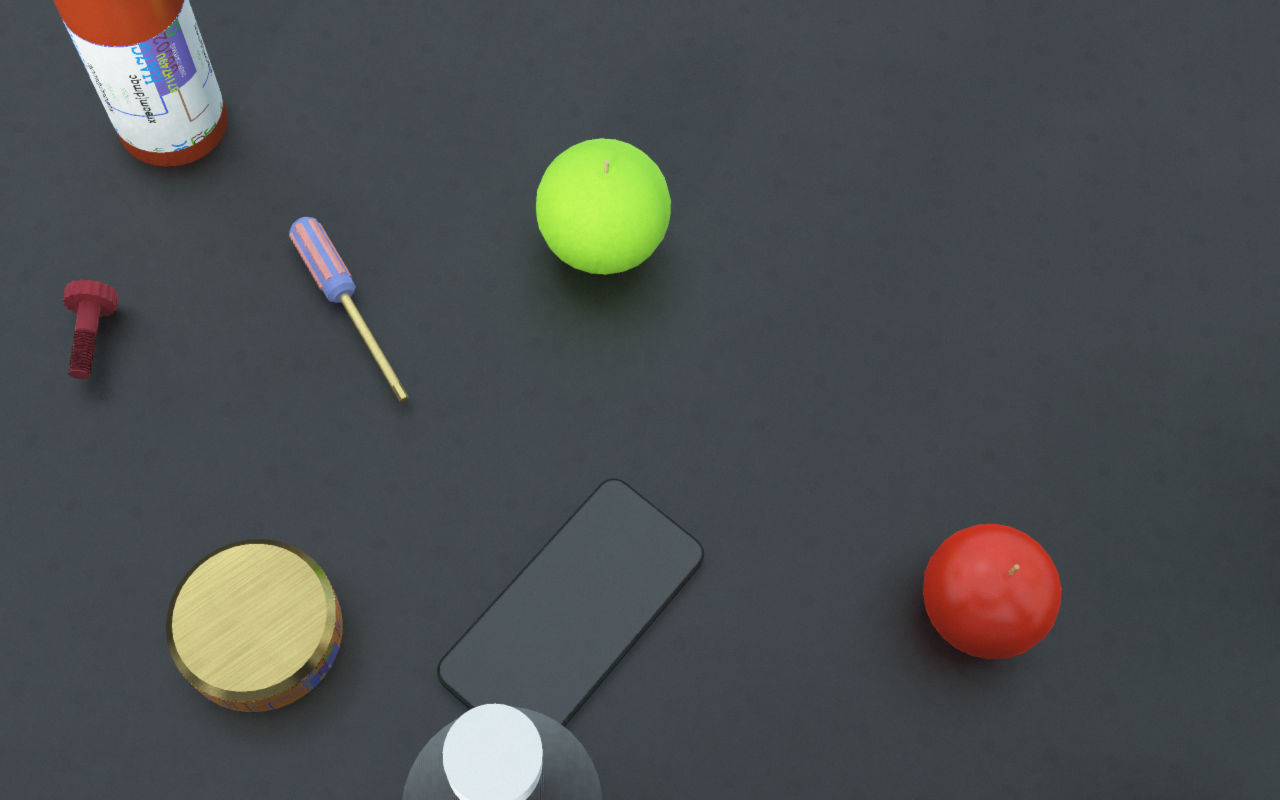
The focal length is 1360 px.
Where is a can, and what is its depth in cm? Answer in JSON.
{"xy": [254, 625], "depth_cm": 68.8}
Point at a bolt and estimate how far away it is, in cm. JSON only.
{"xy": [88, 312], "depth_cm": 77.1}
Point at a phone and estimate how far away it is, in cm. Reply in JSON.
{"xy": [574, 607], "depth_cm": 73.0}
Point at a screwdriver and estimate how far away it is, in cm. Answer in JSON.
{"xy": [337, 285], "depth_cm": 79.0}
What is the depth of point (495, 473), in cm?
76.8
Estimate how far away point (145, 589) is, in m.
0.727
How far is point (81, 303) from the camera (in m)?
0.773
